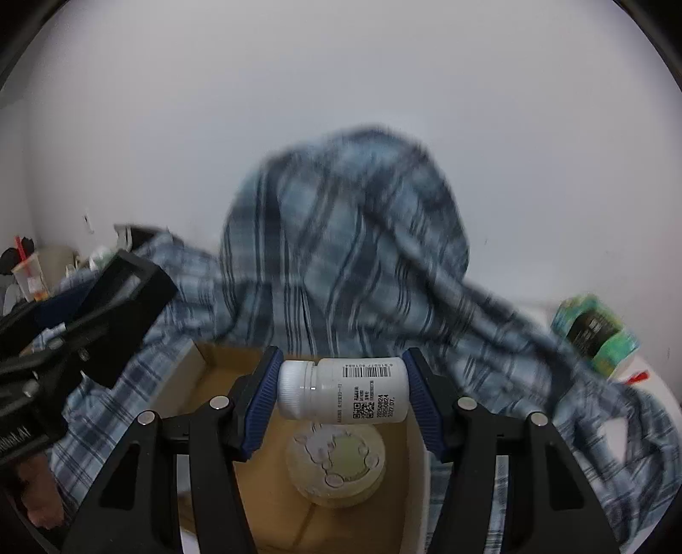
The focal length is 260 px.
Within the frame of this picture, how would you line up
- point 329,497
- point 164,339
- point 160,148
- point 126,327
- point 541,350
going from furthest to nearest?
point 160,148 > point 164,339 > point 541,350 > point 329,497 > point 126,327

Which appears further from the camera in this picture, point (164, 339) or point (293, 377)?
point (164, 339)

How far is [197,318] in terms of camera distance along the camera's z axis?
312 mm

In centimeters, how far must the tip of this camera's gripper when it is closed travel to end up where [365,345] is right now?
13.5

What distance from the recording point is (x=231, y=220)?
0.741ft

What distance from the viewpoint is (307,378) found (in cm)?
10.6

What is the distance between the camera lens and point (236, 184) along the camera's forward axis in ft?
1.237

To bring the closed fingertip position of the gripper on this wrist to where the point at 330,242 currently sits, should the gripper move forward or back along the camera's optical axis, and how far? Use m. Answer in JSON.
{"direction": "forward", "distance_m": 0.088}

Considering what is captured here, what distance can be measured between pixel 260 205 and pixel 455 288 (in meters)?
0.181

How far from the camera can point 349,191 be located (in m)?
0.198

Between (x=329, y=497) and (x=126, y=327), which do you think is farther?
(x=329, y=497)

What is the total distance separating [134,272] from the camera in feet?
0.380

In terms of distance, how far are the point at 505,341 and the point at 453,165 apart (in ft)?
0.725

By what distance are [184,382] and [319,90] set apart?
0.388 m

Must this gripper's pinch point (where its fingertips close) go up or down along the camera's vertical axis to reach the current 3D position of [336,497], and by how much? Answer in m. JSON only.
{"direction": "down", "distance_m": 0.097}

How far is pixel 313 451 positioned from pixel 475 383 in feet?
0.522

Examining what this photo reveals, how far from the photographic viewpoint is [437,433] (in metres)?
0.068

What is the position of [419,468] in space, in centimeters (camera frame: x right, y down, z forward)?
(5.7, 13.2, 14.8)

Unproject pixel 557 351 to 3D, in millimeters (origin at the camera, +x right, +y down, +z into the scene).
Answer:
(193, 59, 166)

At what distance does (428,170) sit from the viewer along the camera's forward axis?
202mm

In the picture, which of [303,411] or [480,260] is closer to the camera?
[303,411]

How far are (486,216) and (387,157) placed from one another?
197 millimetres

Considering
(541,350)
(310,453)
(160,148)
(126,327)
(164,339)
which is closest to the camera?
(126,327)

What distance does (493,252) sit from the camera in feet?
1.072

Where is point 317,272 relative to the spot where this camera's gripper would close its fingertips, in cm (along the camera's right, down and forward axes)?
(-2.0, -4.7, 9.6)

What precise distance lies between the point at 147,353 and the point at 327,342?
0.225 m

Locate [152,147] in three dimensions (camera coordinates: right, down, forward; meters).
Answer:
(-0.377, -0.275, 0.372)
